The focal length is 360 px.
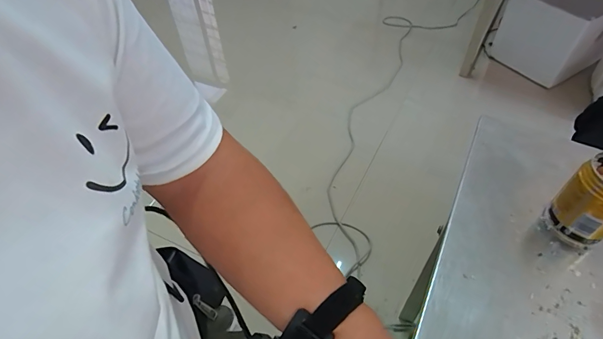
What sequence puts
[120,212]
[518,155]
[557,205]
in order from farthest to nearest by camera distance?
[518,155], [557,205], [120,212]

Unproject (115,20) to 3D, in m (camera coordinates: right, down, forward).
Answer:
(-0.118, -0.095, 0.238)

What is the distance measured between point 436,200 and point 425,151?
0.717 ft

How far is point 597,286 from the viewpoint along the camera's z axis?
0.362m

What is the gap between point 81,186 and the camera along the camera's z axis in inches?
7.78

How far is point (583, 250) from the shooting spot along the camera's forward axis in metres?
0.389

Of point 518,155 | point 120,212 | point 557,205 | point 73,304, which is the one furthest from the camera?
point 518,155

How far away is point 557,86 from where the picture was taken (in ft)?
5.534

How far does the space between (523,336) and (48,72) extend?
1.371ft

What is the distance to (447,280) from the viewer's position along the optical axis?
1.230ft

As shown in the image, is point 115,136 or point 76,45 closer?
point 76,45

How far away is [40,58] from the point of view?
18.4 cm

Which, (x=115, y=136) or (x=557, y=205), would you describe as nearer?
(x=115, y=136)

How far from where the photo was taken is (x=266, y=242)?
307mm

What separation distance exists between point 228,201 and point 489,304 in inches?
10.74

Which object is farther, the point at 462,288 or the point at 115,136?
the point at 462,288

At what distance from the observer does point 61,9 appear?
200mm

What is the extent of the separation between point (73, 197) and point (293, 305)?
178 mm

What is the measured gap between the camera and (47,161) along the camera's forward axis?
18.5 centimetres

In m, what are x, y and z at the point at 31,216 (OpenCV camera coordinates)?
(-0.125, 0.022, 0.178)

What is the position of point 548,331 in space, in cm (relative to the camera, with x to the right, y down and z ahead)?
(23.4, 15.2, 33.6)

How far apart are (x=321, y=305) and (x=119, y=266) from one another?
157mm

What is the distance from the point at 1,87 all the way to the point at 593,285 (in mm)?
502
